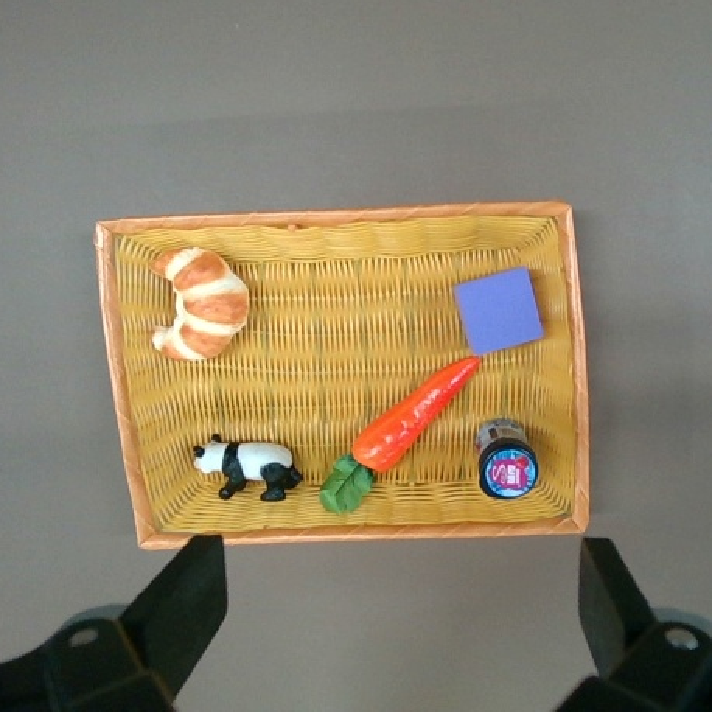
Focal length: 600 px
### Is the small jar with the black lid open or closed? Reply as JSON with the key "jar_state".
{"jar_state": "closed"}

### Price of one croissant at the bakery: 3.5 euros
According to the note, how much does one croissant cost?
3.5 euros

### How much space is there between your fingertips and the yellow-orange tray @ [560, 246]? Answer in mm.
approx. 383 mm

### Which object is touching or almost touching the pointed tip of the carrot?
the purple block

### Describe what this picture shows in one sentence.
A rectangular yellow wicker basket on a grey surface holds a croissant, a purple block, a carrot, a panda figurine and a small black-lidded jar, with two dark gripper fingers at the bottom of the view.

